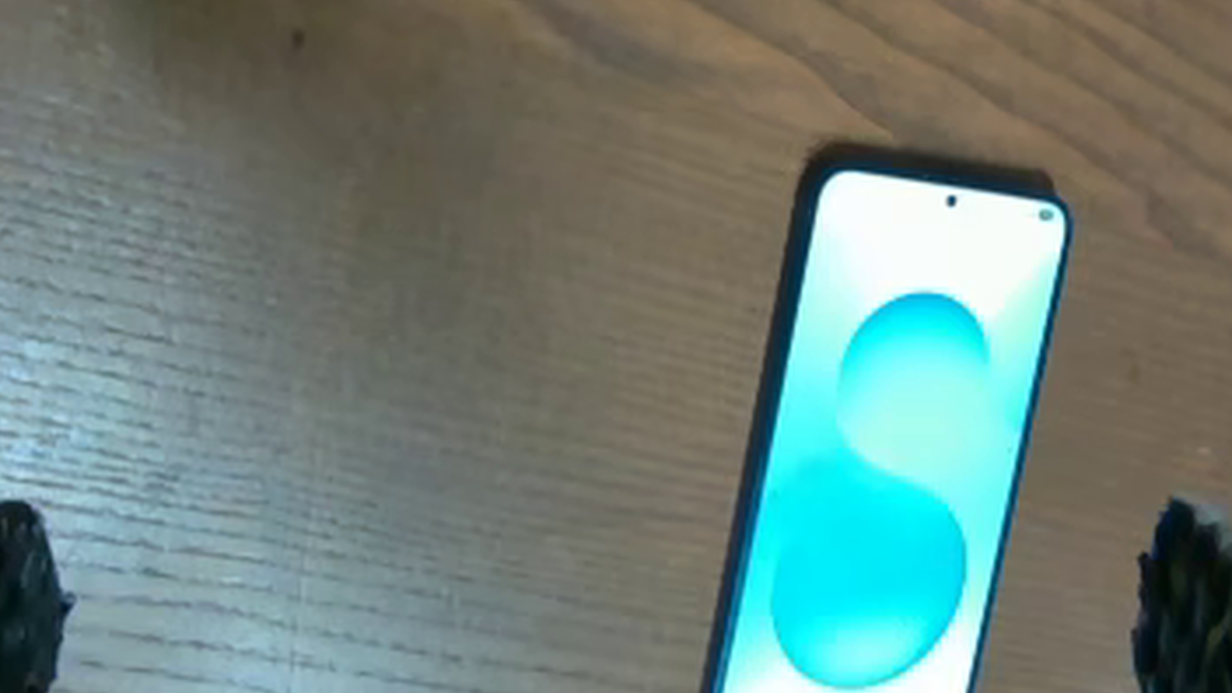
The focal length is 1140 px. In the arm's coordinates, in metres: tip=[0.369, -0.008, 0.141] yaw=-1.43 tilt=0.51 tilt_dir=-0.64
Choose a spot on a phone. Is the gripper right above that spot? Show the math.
Phone: pixel (929, 246)
Spot straight below the gripper: (351, 275)
Error right in the picture: about 0.134 m
Error up in the picture: about 0.001 m
Picture right, in the arm's axes = (cos(yaw), sin(yaw)) = (cos(-1.43), sin(-1.43)) = (0.140, -0.990)
Picture up, in the arm's axes = (-sin(yaw), cos(yaw)) = (0.990, 0.140)
Move = error right * picture right + error up * picture up = 0.134 * (0.140, -0.990) + 0.001 * (0.990, 0.140) = (0.020, -0.133) m
Goal = tip + move = (0.369, -0.008) + (0.020, -0.133) = (0.389, -0.141) m
Distance to move = sqrt(0.020^2 + (-0.133)^2) = 0.134 m
Lined up (within 0.02 m)? 0.134 >= 0.02, so no
